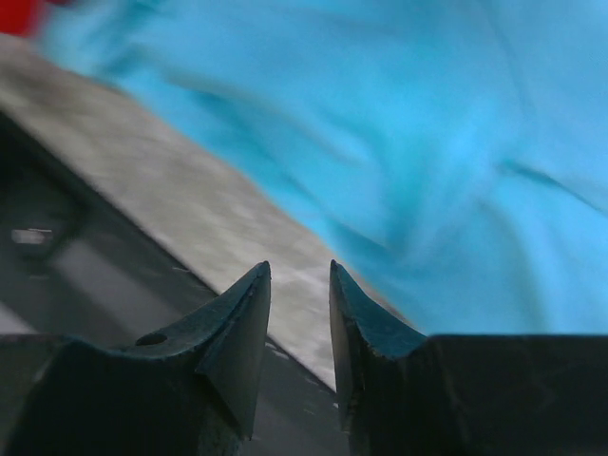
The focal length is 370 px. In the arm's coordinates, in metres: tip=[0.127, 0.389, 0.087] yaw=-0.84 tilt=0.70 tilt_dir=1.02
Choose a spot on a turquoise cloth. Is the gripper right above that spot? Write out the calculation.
Turquoise cloth: at (429, 133)
Going straight down, the gripper lands at: (331, 234)
Offset right in the picture ≈ 0.051 m
Offset up in the picture ≈ 0.057 m
Picture right, in the arm's axes = (cos(yaw), sin(yaw)) = (cos(-0.84), sin(-0.84)) = (0.667, -0.745)
Picture up, in the arm's axes = (-sin(yaw), cos(yaw)) = (0.745, 0.667)
Move = offset right × picture right + offset up × picture up = 0.051 × (0.667, -0.745) + 0.057 × (0.745, 0.667) = (0.076, 0.000) m
Goal = tip + move = (0.127, 0.389) + (0.076, 0.000) = (0.203, 0.389) m
Distance to move = √(0.076² + 0.000²) = 0.076 m
Lined up (within 0.02 m)? 0.076 ≥ 0.02, so no
